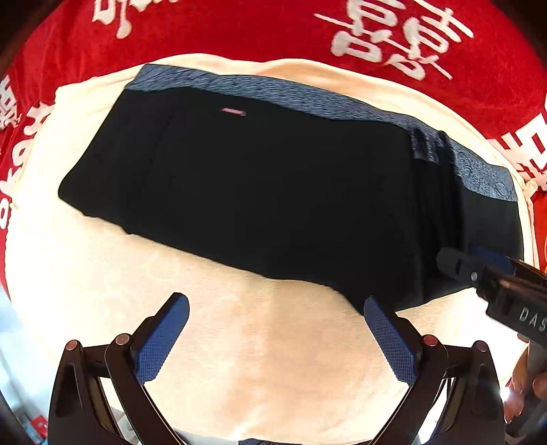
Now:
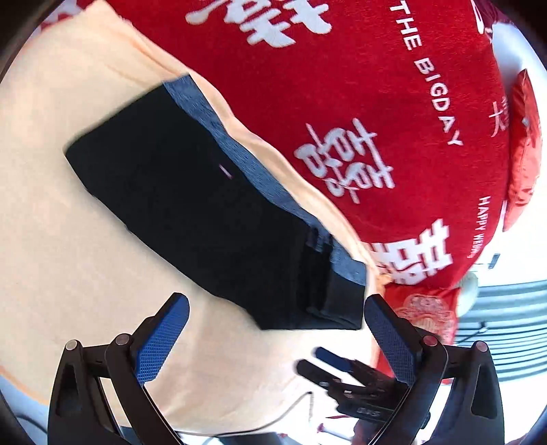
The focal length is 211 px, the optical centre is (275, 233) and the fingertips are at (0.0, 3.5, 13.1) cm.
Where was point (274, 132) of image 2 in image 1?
[288, 45]
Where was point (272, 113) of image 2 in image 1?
[265, 29]
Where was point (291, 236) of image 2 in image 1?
[385, 153]
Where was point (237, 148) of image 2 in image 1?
[236, 80]
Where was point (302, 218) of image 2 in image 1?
[389, 121]
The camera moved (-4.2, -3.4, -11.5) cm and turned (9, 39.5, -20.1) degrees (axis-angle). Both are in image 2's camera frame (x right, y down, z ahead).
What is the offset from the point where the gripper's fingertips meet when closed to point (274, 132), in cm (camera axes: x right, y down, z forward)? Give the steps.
In image 1: (288, 45)
Lens distortion: too large to triangulate
Depth by eye ~ 31.4 cm
Right of the camera ~ -0.1 cm
Down from the camera ~ -16.2 cm
From the fingertips = (right, down, depth) - fingertips = (-0.1, -16.2, 31.4) - (0.0, 3.5, 13.1) = (-0.1, -19.7, 18.3) cm
Between the fingers? no
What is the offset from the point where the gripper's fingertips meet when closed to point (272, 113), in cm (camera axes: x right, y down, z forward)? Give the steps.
In image 1: (265, 29)
Lens distortion: too large to triangulate
Depth by eye ~ 28.6 cm
Right of the camera ~ -0.4 cm
Down from the camera ~ -18.4 cm
From the fingertips = (right, down, depth) - fingertips = (-0.4, -18.4, 28.6) - (0.0, 3.5, 13.1) = (-0.4, -21.9, 15.5) cm
Between the fingers? no
